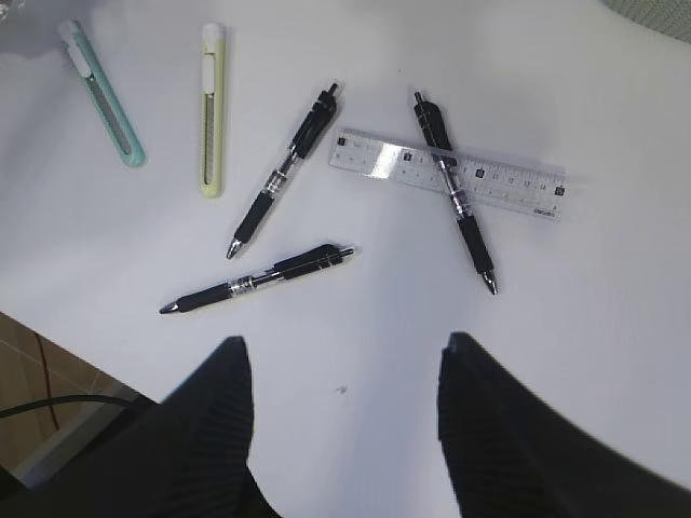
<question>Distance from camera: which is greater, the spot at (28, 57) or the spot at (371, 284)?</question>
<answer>the spot at (28, 57)</answer>
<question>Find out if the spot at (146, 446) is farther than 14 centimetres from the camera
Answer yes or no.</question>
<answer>no</answer>
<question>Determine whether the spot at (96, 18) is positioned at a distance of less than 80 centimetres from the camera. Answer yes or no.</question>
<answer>yes</answer>
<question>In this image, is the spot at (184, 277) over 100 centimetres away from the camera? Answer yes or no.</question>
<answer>no</answer>
